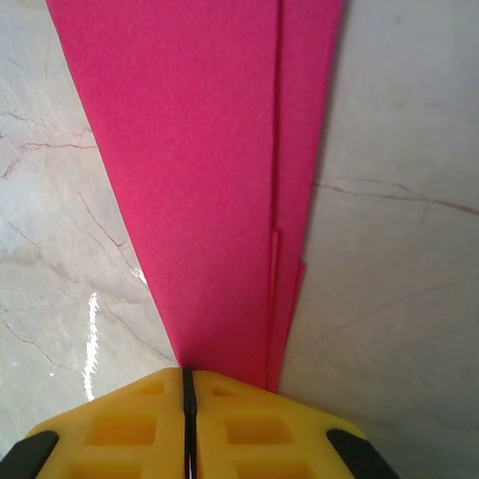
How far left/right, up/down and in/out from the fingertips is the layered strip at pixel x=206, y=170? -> The move is 0.1in right, 2.1in up and 0.1in back.
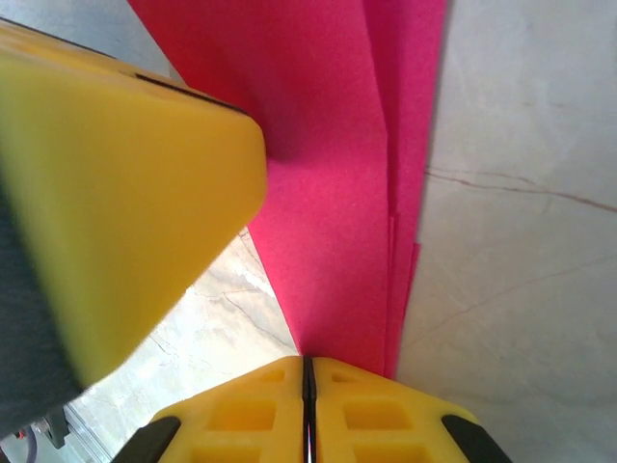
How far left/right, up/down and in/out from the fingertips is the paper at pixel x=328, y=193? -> The move is 0.1in right, 1.9in up and 0.1in back.
